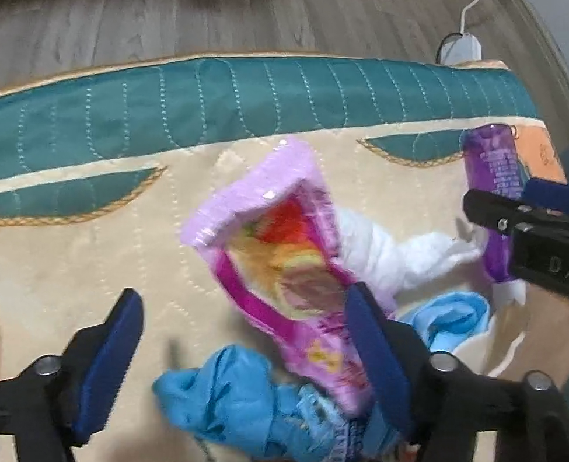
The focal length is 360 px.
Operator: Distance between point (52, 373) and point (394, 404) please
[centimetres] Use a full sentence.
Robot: Point (394, 404) lies at a distance from point (52, 373) of about 7.9 cm.
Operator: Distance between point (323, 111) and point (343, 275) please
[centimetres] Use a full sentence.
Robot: Point (343, 275) lies at a distance from point (323, 111) of about 9.8 cm.
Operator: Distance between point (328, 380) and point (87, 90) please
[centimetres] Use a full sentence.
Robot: Point (87, 90) lies at a distance from point (328, 380) of about 17.6 cm.
